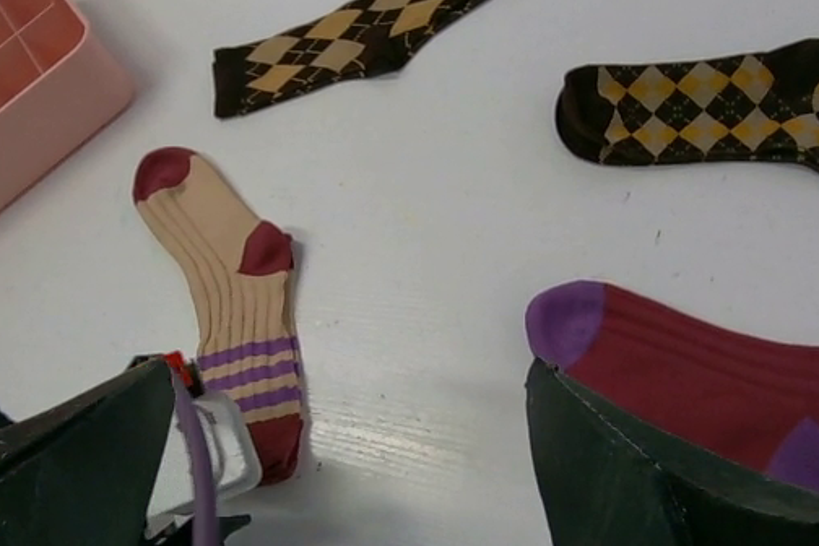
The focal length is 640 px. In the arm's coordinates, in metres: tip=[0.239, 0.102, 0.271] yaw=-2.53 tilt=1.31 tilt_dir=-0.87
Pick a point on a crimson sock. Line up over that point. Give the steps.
Crimson sock: at (787, 411)
Where the gripper would land: (505, 506)
Gap right in the picture ≈ 0.159 m
Gap up in the picture ≈ 0.044 m
Picture right, in the arm's axes = (cos(yaw), sin(yaw)) = (cos(-2.53), sin(-2.53)) = (-0.819, -0.574)
Picture up, in the arm's axes = (-sin(yaw), cos(yaw)) = (0.574, -0.819)
Move = gap right · picture right + gap up · picture up = 0.159 · (-0.819, -0.574) + 0.044 · (0.574, -0.819) = (-0.105, -0.127) m
Goal = tip + move = (0.239, 0.102) + (-0.105, -0.127) = (0.134, -0.025) m
Distance to move = √((-0.105)² + (-0.127)²) = 0.165 m
Lined up already (within 0.02 m)? 0.165 ≥ 0.02, so no
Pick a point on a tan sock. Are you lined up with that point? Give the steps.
Tan sock: at (234, 257)
Where the gripper would land: (505, 506)
Gap right in the picture ≈ -0.195 m
Gap up in the picture ≈ 0.193 m
Picture right, in the arm's axes = (cos(yaw), sin(yaw)) = (cos(-2.53), sin(-2.53)) = (-0.819, -0.574)
Picture up, in the arm's axes = (-sin(yaw), cos(yaw)) = (0.574, -0.819)
Move = gap right · picture right + gap up · picture up = -0.195 · (-0.819, -0.574) + 0.193 · (0.574, -0.819) = (0.270, -0.046) m
Goal = tip + move = (0.239, 0.102) + (0.270, -0.046) = (0.509, 0.056) m
Distance to move = √(0.270² + (-0.046)²) = 0.274 m
Lined up (within 0.02 m)? 0.274 ≥ 0.02, so no
